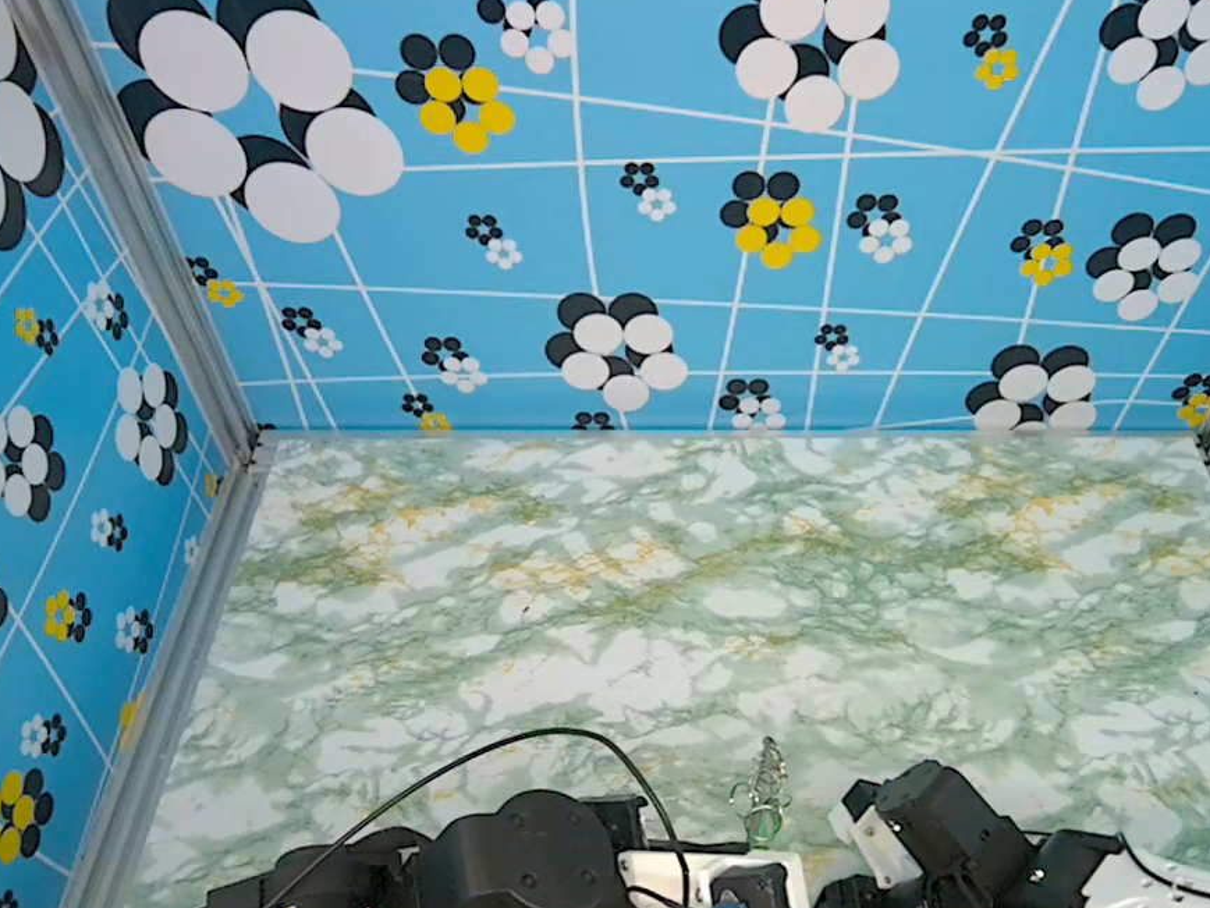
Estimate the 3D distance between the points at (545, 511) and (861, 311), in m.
0.415
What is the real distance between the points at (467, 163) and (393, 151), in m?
0.070
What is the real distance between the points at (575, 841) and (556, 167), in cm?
75.0
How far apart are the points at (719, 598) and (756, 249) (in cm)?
37.0
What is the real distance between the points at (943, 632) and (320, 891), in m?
0.742
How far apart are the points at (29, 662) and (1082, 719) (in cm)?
95.8
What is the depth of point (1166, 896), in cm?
57.1
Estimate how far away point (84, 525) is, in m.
0.963
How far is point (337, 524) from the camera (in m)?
1.144
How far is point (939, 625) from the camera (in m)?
1.059
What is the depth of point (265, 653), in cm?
104.0
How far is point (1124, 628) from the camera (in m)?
1.047
